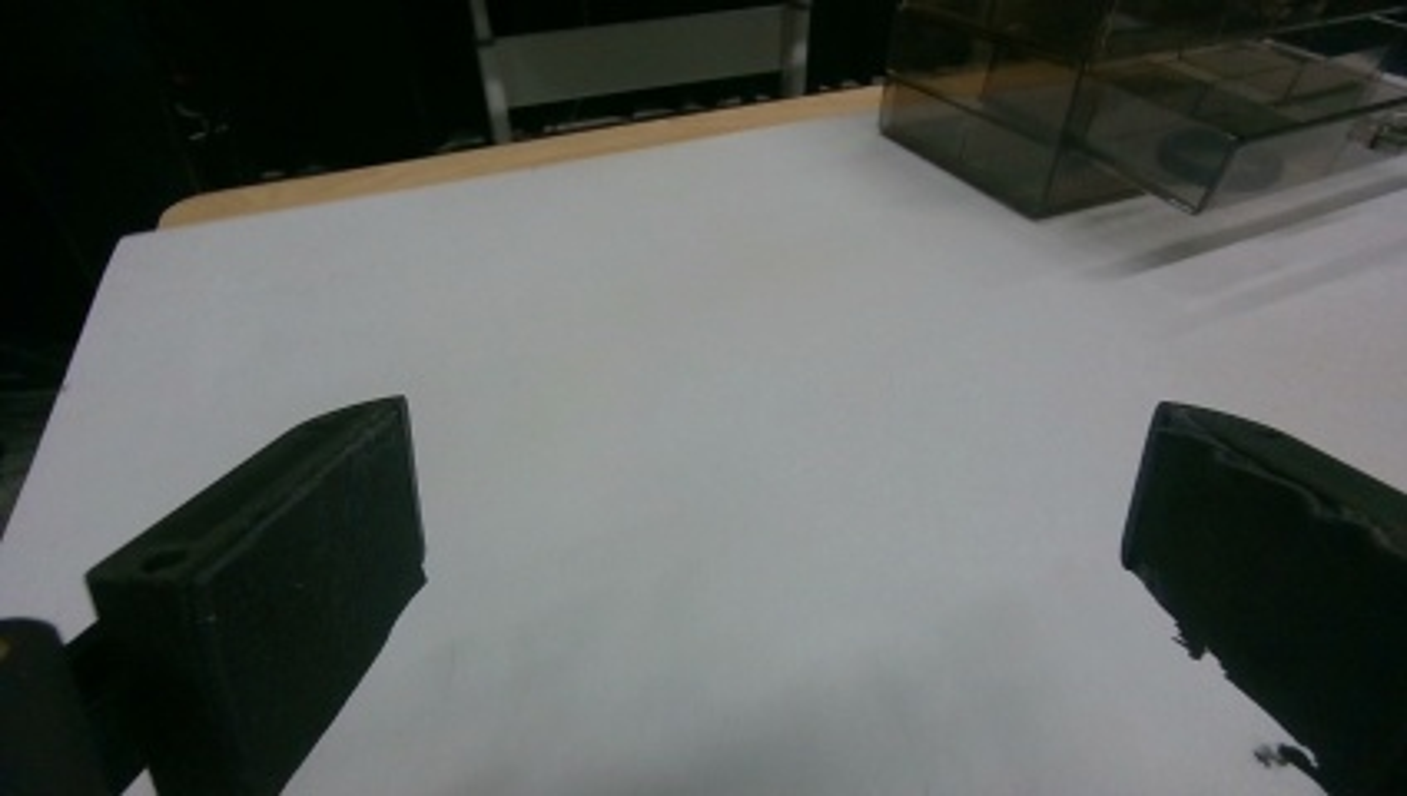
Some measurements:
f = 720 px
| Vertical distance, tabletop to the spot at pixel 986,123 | 3 cm |
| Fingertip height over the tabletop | 8 cm |
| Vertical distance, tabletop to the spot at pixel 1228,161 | 5 cm |
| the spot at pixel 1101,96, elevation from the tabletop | 6 cm |
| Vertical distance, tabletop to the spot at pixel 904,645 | 0 cm |
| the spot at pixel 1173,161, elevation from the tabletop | 5 cm |
